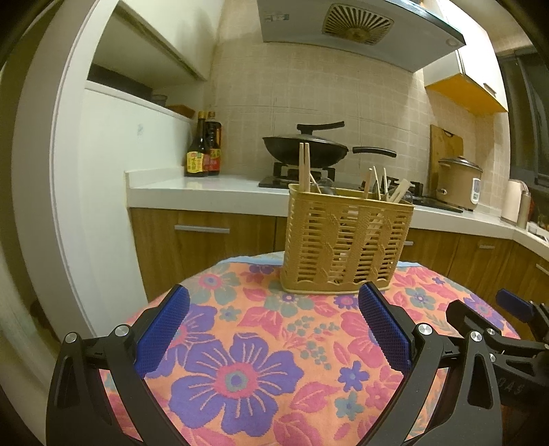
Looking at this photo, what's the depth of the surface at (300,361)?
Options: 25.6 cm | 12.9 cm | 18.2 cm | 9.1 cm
18.2 cm
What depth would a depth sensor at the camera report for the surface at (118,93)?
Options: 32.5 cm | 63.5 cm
32.5 cm
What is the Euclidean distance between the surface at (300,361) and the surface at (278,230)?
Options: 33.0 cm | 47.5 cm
33.0 cm
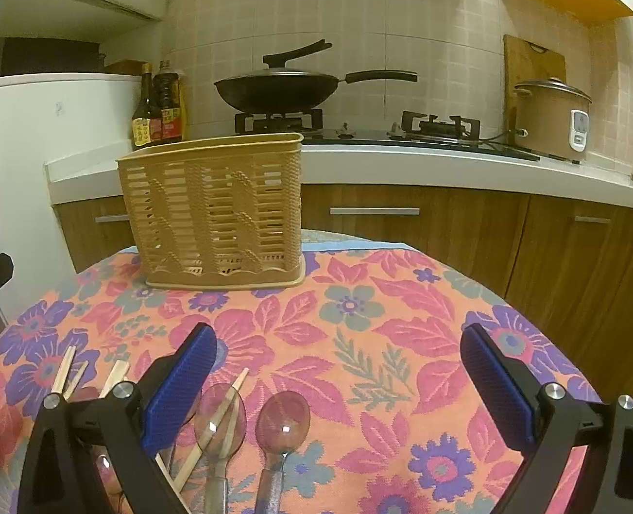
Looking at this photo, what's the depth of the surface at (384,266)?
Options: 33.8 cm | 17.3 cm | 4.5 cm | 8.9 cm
33.8 cm
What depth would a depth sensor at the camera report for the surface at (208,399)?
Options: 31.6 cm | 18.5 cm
18.5 cm
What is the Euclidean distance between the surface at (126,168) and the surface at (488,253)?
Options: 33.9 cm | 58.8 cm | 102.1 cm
58.8 cm
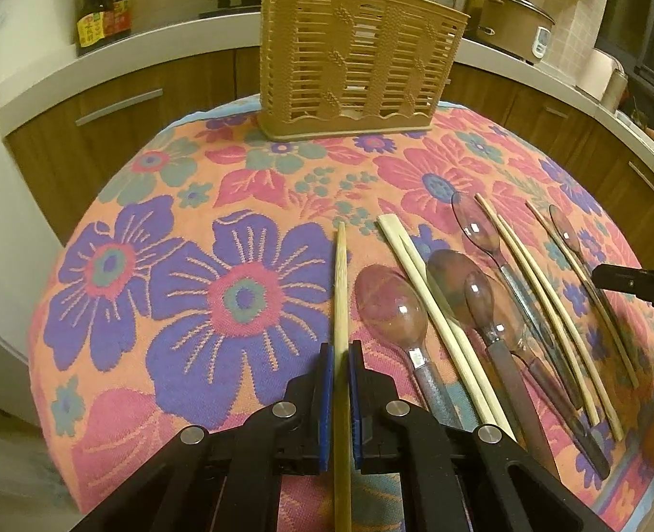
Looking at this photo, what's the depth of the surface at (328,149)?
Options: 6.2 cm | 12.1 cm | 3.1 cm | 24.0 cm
24.0 cm
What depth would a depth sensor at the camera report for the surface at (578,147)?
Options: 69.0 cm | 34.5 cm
69.0 cm
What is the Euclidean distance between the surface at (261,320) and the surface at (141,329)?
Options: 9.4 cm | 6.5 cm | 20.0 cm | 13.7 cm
6.5 cm
